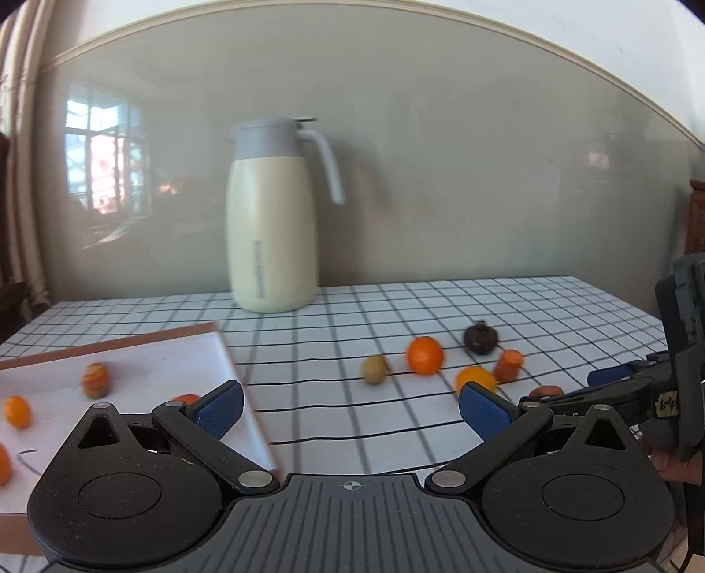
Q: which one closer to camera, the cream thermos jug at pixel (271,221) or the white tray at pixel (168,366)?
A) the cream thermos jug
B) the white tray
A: B
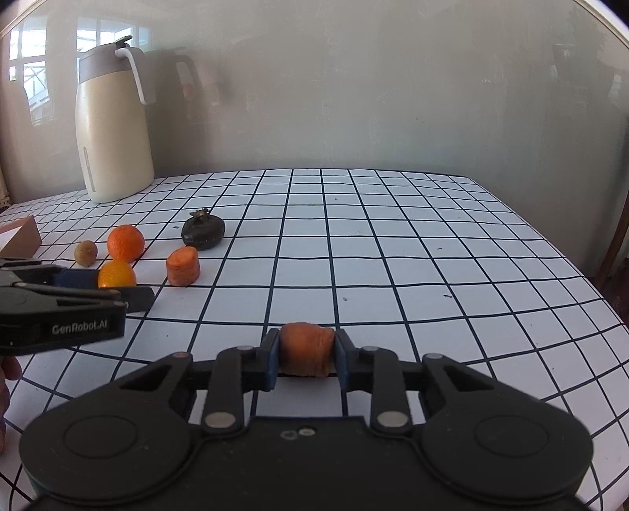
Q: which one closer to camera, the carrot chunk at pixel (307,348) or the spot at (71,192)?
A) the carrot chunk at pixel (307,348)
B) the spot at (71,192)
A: A
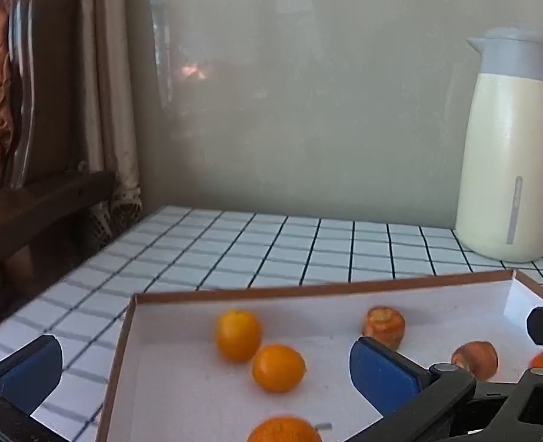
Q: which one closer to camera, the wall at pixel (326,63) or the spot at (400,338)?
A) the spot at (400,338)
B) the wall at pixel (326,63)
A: A
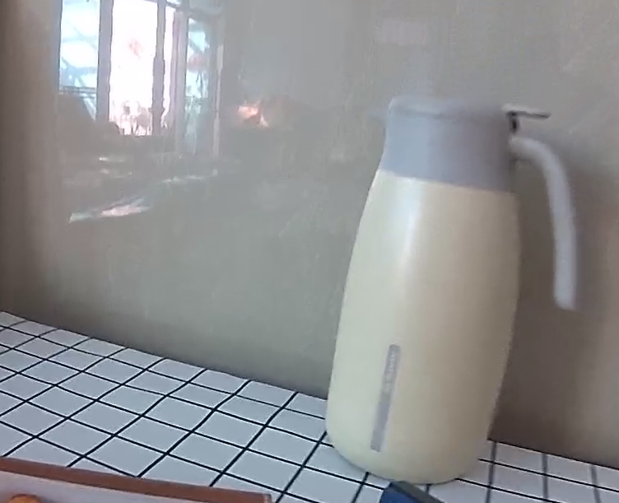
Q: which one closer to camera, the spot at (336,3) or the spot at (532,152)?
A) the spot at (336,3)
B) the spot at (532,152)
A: B
